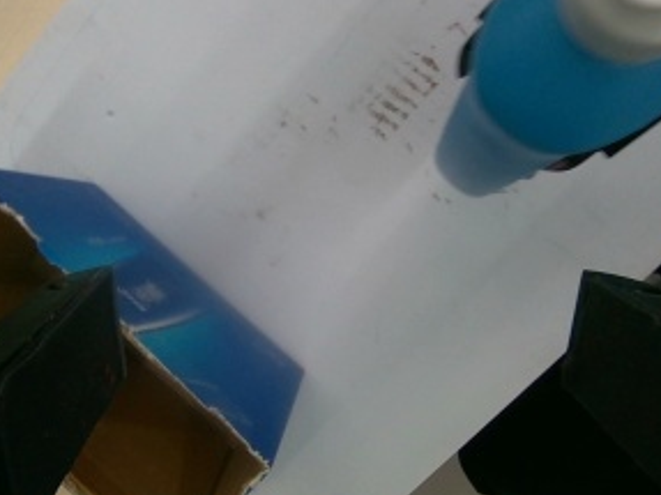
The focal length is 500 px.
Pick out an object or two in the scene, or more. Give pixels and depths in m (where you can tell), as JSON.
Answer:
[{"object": "bottle", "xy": [583, 81]}, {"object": "box", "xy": [183, 323], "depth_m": 0.320}]

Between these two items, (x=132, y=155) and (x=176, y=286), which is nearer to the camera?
(x=176, y=286)

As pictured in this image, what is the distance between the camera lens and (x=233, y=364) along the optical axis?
1.075 feet

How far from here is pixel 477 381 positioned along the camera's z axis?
42.1cm

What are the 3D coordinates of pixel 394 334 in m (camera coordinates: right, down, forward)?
(0.053, 0.073, 0.420)

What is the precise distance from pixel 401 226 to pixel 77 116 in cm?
29.1

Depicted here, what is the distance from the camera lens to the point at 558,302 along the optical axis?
0.414 metres

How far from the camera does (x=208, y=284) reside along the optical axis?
1.381 ft

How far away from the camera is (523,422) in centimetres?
55.9

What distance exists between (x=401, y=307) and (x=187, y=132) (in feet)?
0.755

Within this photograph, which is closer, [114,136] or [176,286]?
[176,286]

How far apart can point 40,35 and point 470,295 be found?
423 mm

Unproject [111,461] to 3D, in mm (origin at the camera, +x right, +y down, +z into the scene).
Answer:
(-146, 143, 321)

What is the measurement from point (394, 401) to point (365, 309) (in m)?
0.082

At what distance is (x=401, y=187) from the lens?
1.346 feet

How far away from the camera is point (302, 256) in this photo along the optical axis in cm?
41.7

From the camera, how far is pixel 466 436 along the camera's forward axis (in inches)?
16.74

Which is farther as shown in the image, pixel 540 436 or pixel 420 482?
pixel 540 436
